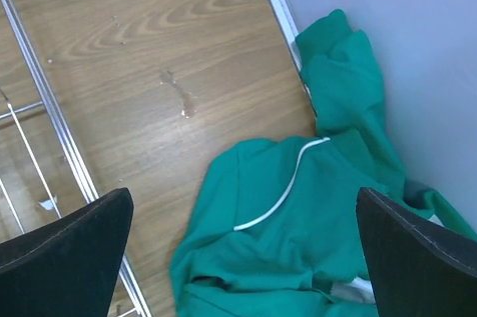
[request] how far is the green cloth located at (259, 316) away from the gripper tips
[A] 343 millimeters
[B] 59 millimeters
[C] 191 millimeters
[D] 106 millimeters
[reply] C
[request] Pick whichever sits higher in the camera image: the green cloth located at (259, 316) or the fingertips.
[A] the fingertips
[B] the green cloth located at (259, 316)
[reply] A
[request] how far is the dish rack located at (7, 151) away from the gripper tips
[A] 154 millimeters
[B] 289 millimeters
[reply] B
